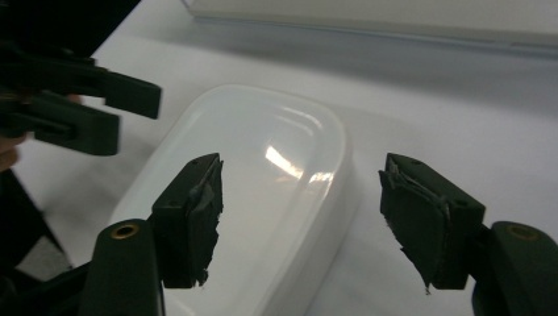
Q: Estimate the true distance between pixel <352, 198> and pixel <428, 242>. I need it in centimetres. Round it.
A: Approx. 11 cm.
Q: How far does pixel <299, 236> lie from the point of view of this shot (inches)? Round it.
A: Approx. 4 in.
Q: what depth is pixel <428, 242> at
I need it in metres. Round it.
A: Approx. 0.07 m.
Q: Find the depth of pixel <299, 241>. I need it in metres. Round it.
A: Approx. 0.11 m.
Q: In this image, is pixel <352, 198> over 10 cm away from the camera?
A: Yes.
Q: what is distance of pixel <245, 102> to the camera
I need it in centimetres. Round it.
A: Approx. 16 cm.
